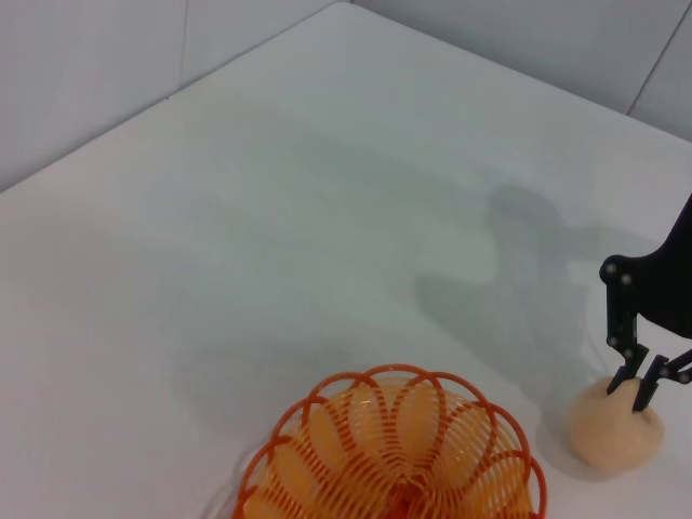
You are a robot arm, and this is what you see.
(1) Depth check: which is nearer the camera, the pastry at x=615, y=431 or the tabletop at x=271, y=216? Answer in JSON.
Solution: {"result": "pastry"}
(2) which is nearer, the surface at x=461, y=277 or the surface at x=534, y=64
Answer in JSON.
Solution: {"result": "surface at x=461, y=277"}
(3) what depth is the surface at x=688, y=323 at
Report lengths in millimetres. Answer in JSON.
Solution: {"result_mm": 337}
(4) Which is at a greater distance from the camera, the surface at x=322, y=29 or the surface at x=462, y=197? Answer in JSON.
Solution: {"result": "surface at x=322, y=29"}
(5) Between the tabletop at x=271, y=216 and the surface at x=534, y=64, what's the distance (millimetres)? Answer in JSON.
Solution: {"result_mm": 506}
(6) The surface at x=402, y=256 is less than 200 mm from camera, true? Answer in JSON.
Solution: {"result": false}
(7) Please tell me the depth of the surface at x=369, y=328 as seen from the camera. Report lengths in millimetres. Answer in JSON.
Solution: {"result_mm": 439}
